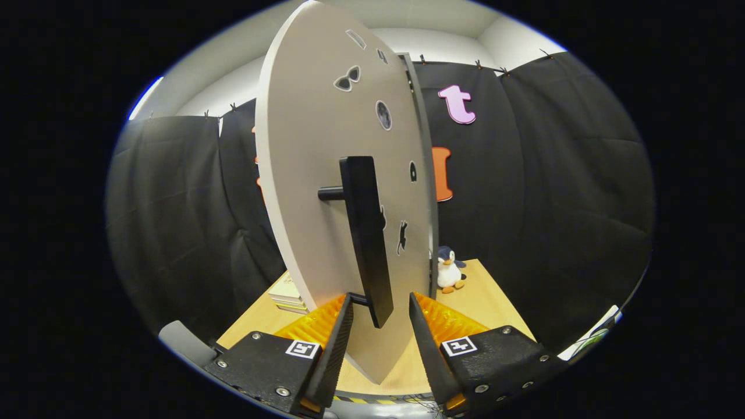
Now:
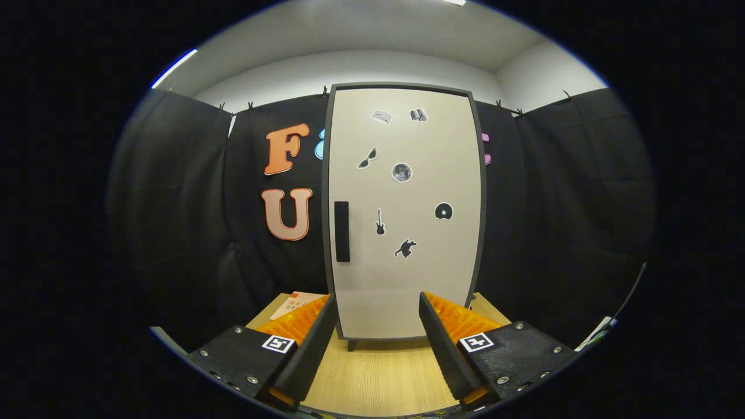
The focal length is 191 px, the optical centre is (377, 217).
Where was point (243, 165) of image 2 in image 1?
[237, 158]
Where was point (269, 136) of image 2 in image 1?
[253, 130]
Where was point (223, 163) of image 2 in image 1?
[220, 160]
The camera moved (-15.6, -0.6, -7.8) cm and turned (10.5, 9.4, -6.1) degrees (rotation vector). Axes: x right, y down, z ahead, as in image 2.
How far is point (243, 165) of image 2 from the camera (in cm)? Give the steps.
Same point in image 1: (237, 158)
Lens distortion: too large to triangulate
Depth ≈ 84.0 cm
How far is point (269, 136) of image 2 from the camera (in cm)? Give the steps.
Same point in image 1: (253, 130)
Lens distortion: too large to triangulate
Depth ≈ 84.5 cm
